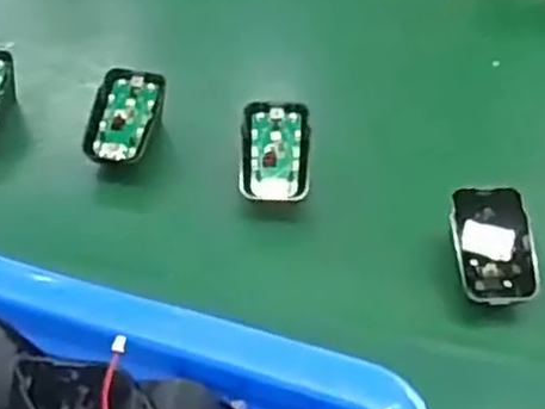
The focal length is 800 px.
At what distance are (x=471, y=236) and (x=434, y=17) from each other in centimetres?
33.1

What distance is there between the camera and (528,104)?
29.97 inches

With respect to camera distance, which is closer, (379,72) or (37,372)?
(37,372)

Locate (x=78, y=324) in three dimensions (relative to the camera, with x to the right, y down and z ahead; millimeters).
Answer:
(-70, 43, 289)

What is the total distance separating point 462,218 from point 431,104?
1.032 ft

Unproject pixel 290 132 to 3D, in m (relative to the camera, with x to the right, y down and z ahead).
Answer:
(0.012, -0.047, 0.518)

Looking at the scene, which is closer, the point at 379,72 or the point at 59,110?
the point at 59,110

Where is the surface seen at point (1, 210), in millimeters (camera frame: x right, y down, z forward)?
(-187, 4, 552)

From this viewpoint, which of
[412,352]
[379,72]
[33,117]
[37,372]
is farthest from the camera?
[379,72]

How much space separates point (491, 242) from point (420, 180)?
1.039ft

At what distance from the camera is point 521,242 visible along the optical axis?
470 mm

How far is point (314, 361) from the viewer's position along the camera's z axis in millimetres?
281

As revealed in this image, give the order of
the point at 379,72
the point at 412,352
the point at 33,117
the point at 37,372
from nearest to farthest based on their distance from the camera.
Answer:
the point at 37,372 < the point at 412,352 < the point at 33,117 < the point at 379,72

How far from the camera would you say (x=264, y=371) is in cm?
28.1

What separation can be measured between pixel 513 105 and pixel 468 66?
0.058 metres

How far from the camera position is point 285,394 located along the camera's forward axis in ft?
0.920

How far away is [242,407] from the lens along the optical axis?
287 mm

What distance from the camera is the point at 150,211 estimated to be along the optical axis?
1.785ft

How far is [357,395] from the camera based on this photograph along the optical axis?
0.273 m

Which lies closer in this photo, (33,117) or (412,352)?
(412,352)

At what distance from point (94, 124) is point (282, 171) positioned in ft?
0.432

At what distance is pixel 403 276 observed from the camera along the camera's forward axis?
0.782 metres
